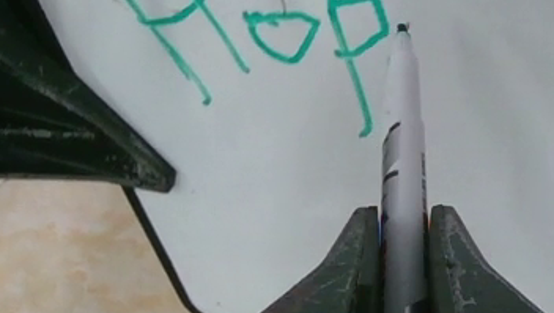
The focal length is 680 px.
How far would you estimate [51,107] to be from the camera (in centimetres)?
28.0

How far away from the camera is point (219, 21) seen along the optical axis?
0.801 feet

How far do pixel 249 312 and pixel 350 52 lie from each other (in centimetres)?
15.6

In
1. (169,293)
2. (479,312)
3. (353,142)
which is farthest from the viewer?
(169,293)

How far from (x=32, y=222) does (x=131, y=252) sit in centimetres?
7.2

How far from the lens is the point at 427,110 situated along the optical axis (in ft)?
0.780

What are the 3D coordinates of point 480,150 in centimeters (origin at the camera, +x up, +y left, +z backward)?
(0.2, -7.4, -24.0)

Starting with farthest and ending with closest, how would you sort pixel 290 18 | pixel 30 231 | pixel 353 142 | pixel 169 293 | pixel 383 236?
pixel 30 231, pixel 169 293, pixel 353 142, pixel 290 18, pixel 383 236

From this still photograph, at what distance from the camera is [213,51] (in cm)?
25.3

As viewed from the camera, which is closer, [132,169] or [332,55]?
[332,55]

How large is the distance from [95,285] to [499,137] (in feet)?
0.889

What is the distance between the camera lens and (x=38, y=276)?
1.435 ft

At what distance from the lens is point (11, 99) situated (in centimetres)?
28.3

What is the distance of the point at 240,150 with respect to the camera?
0.913ft

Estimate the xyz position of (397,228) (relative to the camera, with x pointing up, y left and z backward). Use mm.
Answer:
(-13, -22, -124)

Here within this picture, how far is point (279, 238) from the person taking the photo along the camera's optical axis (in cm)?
30.1

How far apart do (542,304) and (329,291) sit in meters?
0.218

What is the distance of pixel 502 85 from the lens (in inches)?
8.66

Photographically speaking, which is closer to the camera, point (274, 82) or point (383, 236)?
point (383, 236)

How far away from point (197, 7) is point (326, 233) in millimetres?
108

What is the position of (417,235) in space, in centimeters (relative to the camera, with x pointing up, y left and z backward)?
(-1.5, -2.6, -12.4)

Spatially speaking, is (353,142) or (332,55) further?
(353,142)

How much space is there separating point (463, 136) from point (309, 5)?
71 mm
